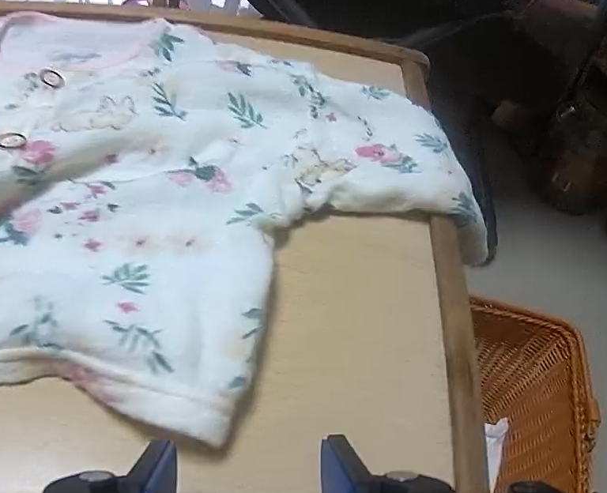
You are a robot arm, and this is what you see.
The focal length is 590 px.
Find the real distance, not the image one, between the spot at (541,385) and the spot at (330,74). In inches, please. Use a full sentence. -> The segment joining the spot at (541,385) and the spot at (330,74) has a length of 19.7 inches.
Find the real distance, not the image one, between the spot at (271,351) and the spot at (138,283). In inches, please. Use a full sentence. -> The segment joining the spot at (271,351) and the spot at (138,283) has a length of 2.5 inches.
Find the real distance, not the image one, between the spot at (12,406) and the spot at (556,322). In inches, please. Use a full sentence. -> The segment joining the spot at (12,406) and the spot at (556,322) has a length of 25.0 inches.
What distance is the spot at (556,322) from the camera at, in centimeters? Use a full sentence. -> In this image, the depth of the spot at (556,322) is roughly 66.8 centimeters.
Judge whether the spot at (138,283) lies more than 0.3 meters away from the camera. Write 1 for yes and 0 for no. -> 0
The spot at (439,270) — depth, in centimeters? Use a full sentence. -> From the viewpoint of this photo, the spot at (439,270) is 28.4 centimeters away.
